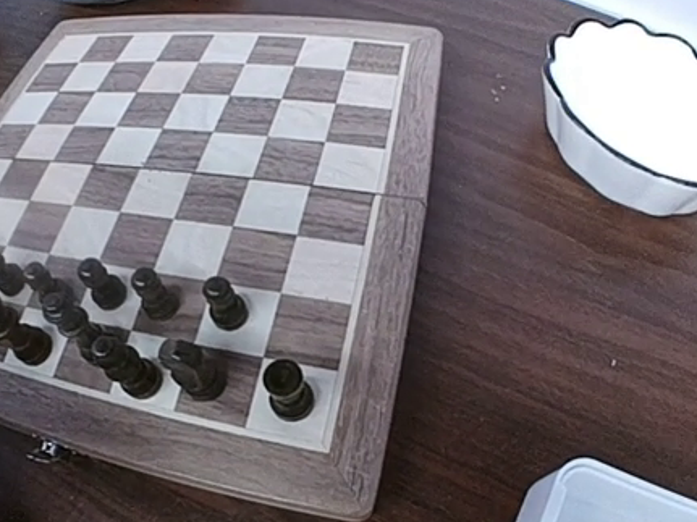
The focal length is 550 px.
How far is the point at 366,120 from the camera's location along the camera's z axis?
284mm

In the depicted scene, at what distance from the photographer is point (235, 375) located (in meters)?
0.21

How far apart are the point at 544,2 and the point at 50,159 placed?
378mm

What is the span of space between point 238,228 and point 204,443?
0.326 ft

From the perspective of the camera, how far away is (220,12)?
38.8 centimetres

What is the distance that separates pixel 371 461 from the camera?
19.5cm

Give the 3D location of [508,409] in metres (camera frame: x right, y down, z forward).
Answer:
(0.071, 0.065, 0.228)

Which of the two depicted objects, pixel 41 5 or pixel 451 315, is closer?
pixel 451 315

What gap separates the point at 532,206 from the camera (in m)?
0.28

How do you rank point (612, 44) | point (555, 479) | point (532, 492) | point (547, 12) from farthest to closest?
point (547, 12) > point (612, 44) > point (532, 492) > point (555, 479)

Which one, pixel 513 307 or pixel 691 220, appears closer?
pixel 513 307

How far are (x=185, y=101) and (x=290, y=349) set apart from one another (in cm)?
16.6

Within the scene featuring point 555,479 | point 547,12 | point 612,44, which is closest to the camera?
point 555,479

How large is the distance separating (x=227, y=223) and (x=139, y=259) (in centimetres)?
4.4

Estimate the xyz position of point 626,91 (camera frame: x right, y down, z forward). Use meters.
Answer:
(0.184, -0.113, 0.319)

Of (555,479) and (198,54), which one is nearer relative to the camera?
(555,479)

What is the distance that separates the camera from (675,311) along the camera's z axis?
25.0cm

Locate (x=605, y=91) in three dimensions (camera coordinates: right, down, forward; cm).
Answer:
(16.7, -11.1, 31.9)

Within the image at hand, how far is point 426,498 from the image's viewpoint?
0.21 metres

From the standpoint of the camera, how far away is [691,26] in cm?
37.4

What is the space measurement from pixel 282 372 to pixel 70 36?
0.32m

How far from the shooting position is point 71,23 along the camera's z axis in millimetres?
358

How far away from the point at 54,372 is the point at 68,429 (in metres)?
0.03
